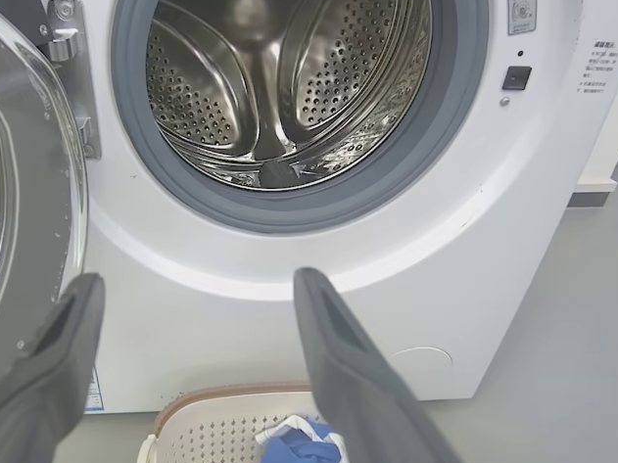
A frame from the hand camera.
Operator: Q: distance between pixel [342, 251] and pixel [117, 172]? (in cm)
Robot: around 26.4 cm
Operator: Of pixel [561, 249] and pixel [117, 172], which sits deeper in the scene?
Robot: pixel [561, 249]
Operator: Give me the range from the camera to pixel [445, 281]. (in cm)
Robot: around 60.0 cm
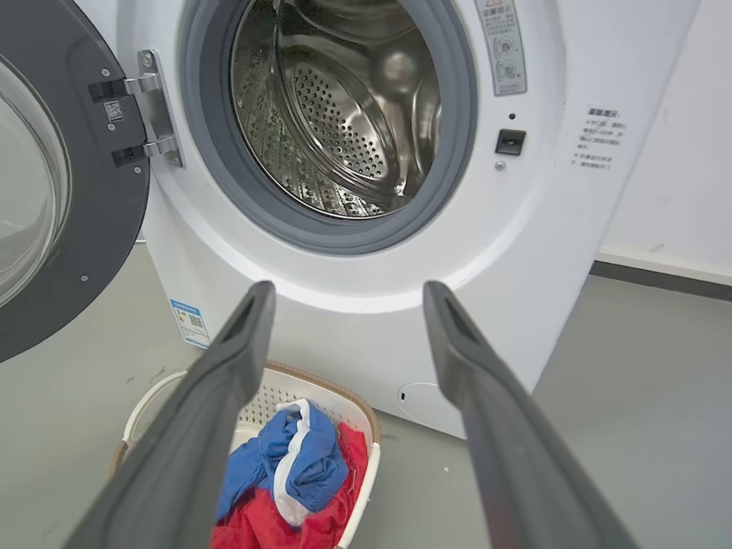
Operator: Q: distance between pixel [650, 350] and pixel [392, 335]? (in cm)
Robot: around 62.3 cm
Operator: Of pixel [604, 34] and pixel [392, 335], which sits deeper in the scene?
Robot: pixel [392, 335]
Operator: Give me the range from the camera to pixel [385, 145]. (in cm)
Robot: around 78.0 cm
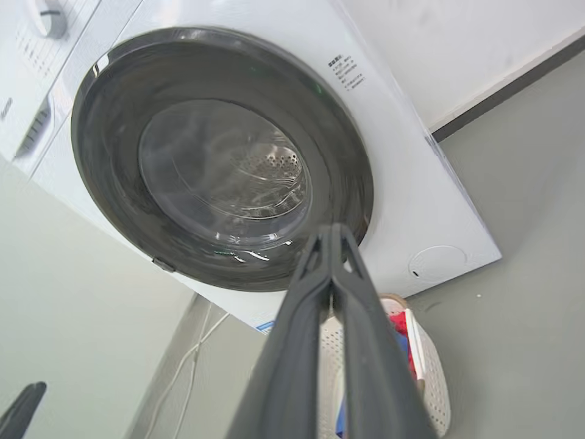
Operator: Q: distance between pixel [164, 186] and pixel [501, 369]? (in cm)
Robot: around 68.8 cm
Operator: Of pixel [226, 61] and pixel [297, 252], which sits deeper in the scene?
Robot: pixel [297, 252]
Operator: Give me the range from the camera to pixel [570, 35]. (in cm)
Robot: around 75.1 cm
